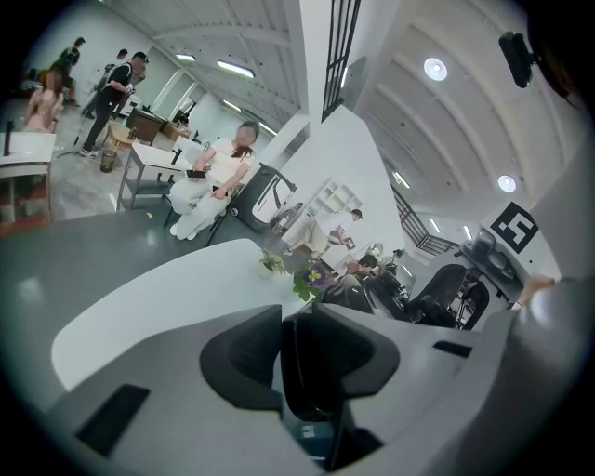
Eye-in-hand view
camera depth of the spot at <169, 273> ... 0.21 m
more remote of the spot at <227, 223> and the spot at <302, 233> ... The spot at <302, 233>
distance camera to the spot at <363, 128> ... 2.97 m
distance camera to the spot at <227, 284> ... 0.31 m
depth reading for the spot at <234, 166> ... 1.19 m
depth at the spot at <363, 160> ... 3.13 m
